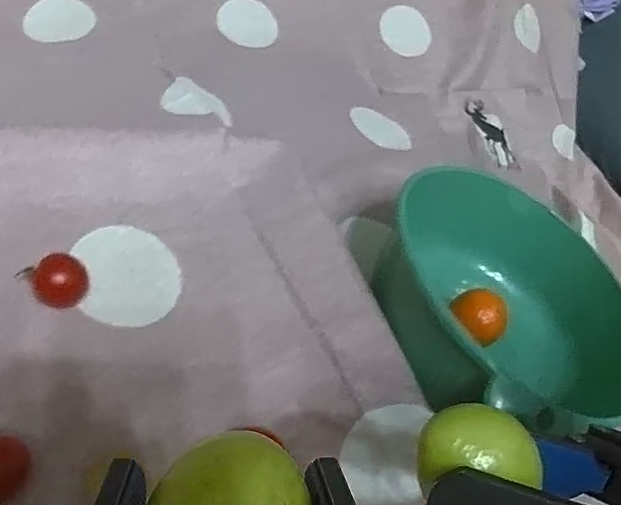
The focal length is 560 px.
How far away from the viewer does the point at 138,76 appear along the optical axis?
44.0 centimetres

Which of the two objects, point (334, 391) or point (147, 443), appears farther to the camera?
point (334, 391)

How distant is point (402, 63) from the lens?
63.7 centimetres

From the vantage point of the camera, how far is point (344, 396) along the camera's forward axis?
27.9 centimetres

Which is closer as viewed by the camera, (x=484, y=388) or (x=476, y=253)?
(x=484, y=388)

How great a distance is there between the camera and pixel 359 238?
40.3cm

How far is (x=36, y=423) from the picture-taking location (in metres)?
0.219

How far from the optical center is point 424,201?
0.372 meters

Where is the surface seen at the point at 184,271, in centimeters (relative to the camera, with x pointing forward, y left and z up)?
(31.5, 7.3, -1.0)

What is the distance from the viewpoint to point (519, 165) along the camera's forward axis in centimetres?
66.5

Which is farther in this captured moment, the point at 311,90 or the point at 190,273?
the point at 311,90

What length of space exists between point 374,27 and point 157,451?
560mm

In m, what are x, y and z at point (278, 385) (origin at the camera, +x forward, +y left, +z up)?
(0.280, 0.016, -0.068)

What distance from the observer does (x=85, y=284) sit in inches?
10.50

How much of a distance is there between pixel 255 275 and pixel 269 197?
0.065 m

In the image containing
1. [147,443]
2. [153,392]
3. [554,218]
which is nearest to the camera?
[147,443]

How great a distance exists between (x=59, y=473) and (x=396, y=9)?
62.7 centimetres

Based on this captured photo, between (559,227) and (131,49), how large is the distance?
1.288 feet

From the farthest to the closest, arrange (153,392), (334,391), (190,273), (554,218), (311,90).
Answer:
(311,90), (554,218), (190,273), (334,391), (153,392)

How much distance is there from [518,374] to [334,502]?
0.319 m

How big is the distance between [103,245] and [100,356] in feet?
0.249

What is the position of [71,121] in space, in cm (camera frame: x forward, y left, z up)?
(36.8, 16.8, 10.0)

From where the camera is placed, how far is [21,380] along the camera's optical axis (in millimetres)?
230
